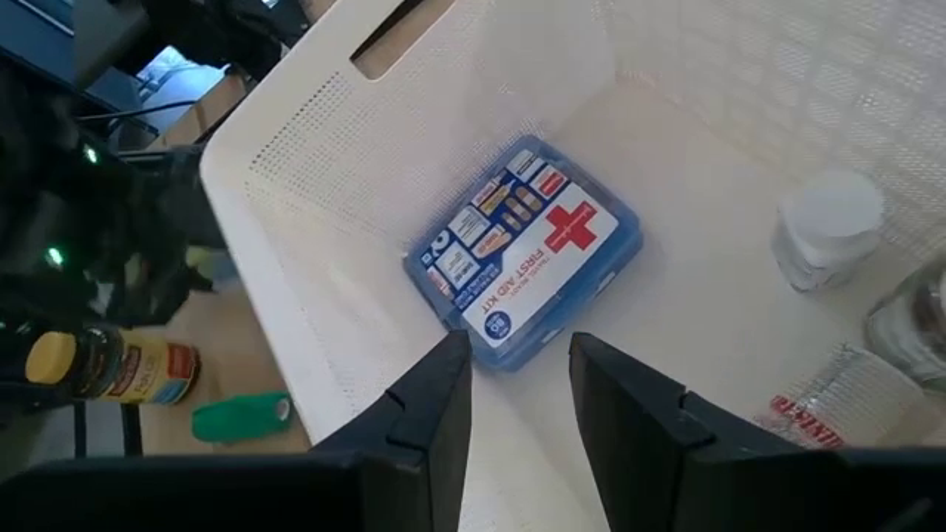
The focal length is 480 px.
Input: Planning a pinch grasp on the blue-white pack: how wide is it?
Output: approx. 15.6 centimetres
Input: how far away is the blue-white pack from the camera in this shot
Output: approx. 35.8 centimetres
